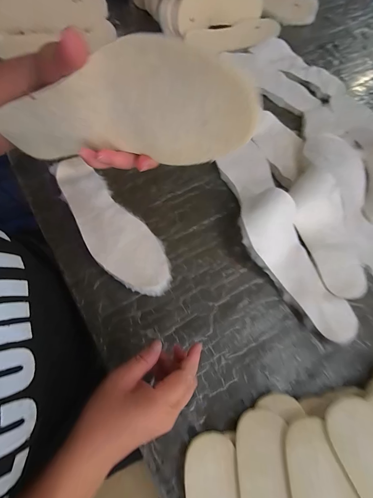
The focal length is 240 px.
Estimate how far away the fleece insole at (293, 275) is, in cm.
37.7
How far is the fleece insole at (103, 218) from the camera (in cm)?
39.8
